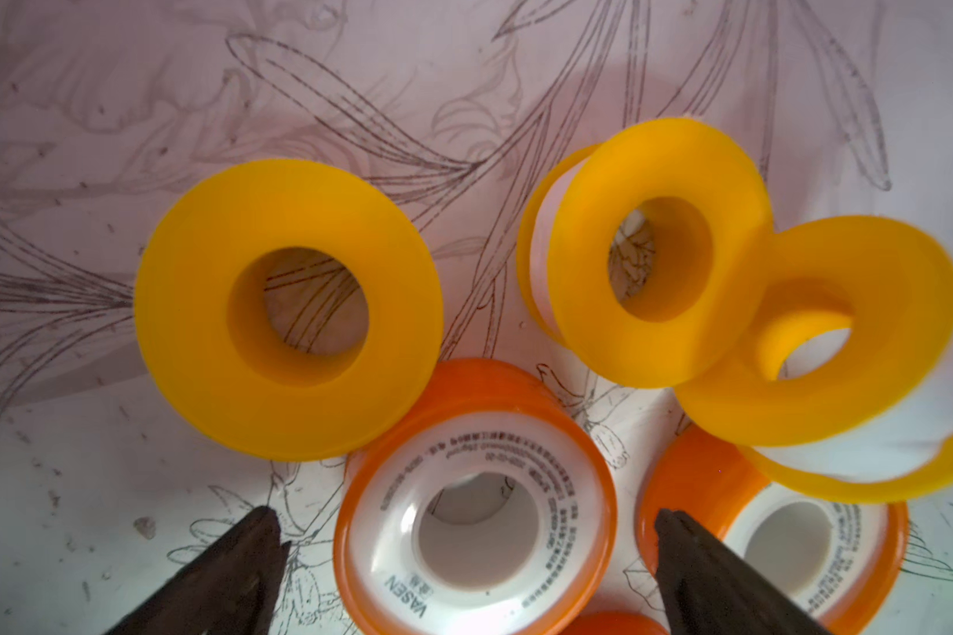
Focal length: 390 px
If the arm must stay on the far side of the orange spool at (827, 550) from the yellow spool at (669, 168), which side of the orange spool at (827, 550) should it be on, right or left? Return JSON. Answer: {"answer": "right"}
If I nudge the yellow spool at (669, 168) away from the orange spool at (827, 550), which way does it travel in the photo, left or right? Return JSON. Answer: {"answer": "left"}
